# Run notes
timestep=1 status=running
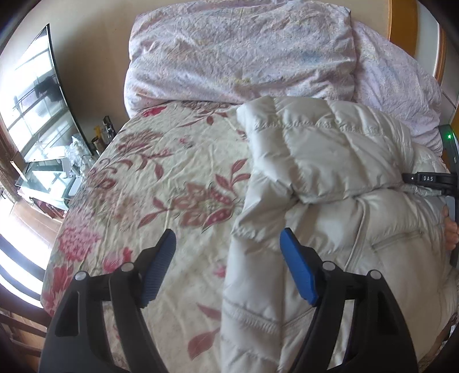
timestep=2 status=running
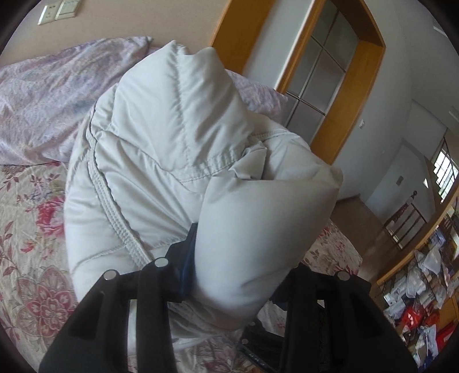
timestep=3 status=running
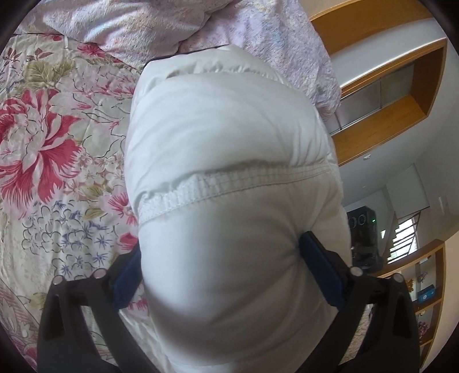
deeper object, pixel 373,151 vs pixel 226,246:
pixel 373,151
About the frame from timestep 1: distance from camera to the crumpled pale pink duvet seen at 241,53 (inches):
13.0
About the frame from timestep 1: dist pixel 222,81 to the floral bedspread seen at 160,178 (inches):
10.2
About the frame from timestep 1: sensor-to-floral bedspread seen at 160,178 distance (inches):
9.8
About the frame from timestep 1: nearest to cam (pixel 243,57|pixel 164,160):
pixel 164,160
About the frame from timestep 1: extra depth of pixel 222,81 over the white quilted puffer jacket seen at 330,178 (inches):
6.5
